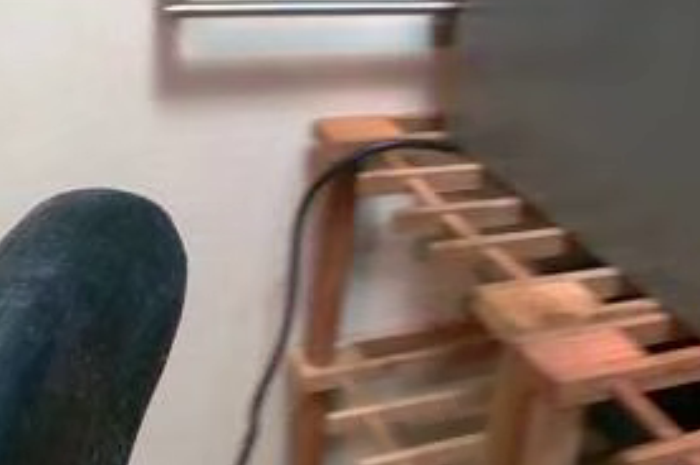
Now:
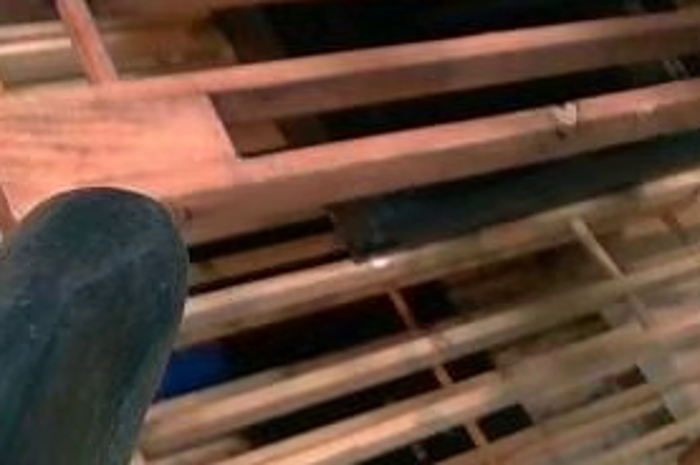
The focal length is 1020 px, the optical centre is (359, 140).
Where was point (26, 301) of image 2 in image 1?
on the gripper
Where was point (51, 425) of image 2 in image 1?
on the gripper
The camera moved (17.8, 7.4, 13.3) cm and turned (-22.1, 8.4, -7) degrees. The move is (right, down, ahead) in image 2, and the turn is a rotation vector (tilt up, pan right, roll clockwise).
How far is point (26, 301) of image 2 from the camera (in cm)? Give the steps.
In image 1: it moves with the camera, so can't triangulate
Depth ≈ 7.3 cm
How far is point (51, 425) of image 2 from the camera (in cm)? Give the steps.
In image 1: it moves with the camera, so can't triangulate
Depth ≈ 6.9 cm
